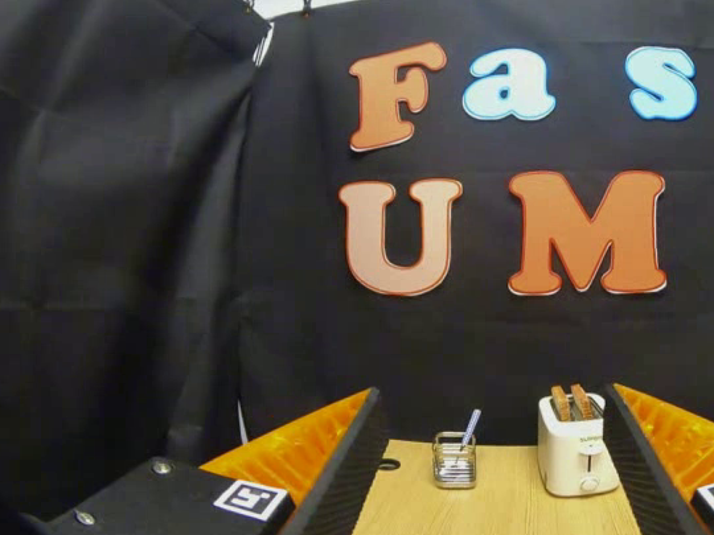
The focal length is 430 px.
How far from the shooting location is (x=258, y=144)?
1.14 meters

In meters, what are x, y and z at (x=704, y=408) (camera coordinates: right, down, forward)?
(0.709, 0.401, 0.680)

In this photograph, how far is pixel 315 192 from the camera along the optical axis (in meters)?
1.08

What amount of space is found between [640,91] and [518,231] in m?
0.51

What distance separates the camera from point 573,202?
2.684 ft

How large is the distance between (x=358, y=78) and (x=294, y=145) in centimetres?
27.7

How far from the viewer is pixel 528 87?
2.937 ft

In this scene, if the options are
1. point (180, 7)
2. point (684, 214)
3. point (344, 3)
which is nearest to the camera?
point (684, 214)

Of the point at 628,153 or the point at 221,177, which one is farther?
the point at 221,177

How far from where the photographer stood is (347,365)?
1.01 m

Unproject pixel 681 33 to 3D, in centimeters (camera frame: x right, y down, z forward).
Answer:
(82.3, -72.0, 74.7)

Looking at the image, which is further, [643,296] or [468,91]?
[468,91]

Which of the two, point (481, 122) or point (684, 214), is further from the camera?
point (481, 122)

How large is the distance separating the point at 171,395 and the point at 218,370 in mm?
150

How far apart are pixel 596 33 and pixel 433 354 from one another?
3.359 ft

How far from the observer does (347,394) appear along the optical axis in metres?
1.01

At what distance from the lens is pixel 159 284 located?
3.030 ft

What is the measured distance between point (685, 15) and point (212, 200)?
56.31 inches

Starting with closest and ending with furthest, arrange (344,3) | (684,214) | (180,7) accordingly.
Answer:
(684,214), (180,7), (344,3)

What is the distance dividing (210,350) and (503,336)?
67.1cm

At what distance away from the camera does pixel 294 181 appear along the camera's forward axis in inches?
43.09

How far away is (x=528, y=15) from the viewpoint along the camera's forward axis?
36.68 inches

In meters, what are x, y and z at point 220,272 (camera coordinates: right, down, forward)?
(-0.343, 0.023, 1.041)
